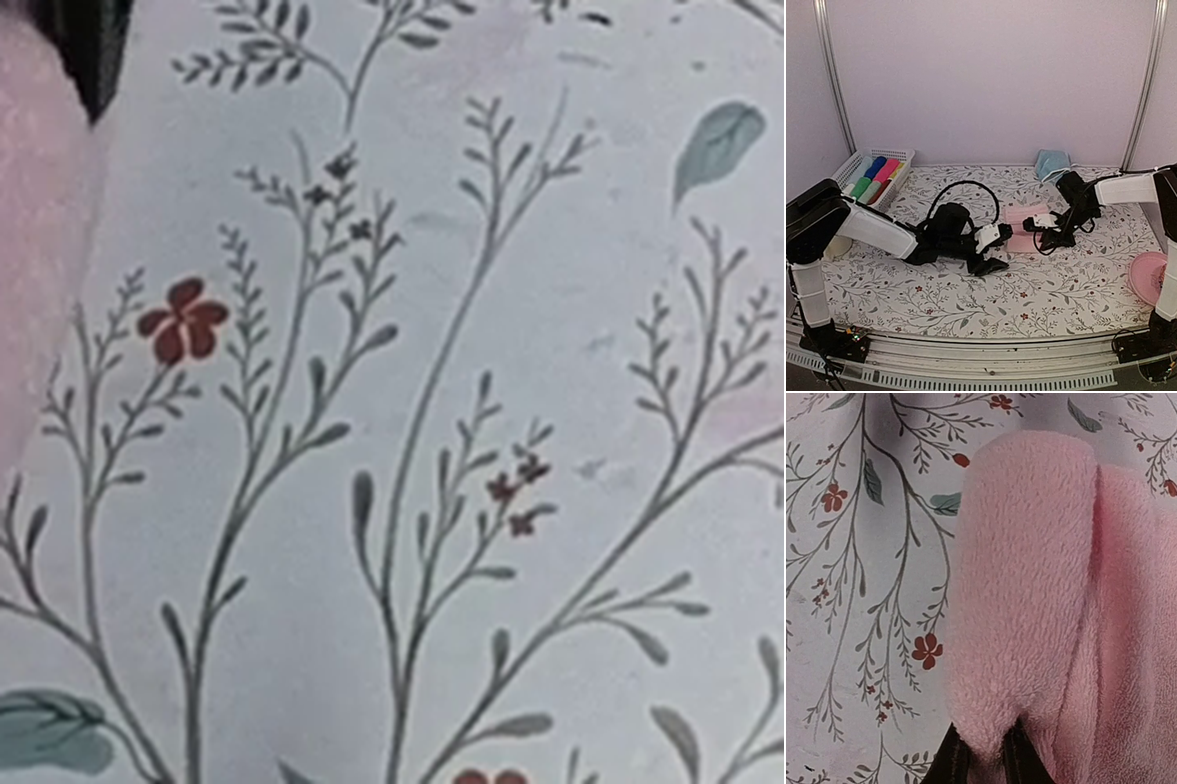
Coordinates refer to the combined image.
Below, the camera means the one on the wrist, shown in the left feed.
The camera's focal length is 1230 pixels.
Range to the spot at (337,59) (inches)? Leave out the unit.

8

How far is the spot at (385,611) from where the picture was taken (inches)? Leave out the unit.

7

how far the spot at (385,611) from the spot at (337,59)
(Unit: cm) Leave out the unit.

10

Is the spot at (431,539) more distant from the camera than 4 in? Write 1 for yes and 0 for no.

1

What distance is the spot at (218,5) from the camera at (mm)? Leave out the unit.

218

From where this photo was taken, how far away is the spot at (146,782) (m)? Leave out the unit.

0.16

